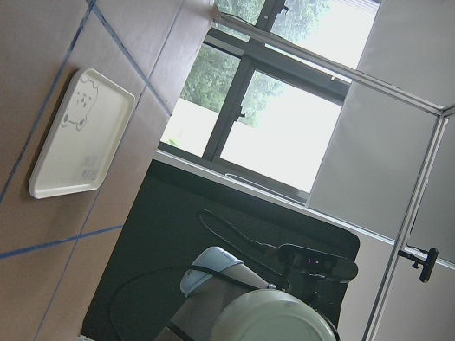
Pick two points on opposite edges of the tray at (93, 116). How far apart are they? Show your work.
Physical span ≈ 22.5 cm
Opposite edges: (60, 194), (108, 79)
Span in pixels = √((108 − 60)² + (194 − 79)²) = 125 px
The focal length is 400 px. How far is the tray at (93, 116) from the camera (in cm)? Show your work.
Depth = focal length × physical span / span in pixels = 400 × 22.5 / 125 = 72.0 cm
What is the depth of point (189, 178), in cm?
213.4
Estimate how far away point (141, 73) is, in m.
0.926
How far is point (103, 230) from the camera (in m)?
1.121
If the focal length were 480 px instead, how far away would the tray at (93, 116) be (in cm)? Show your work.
Depth = focal length × physical span / span in pixels = 480 × 22.5 / 125 = 86.4 cm
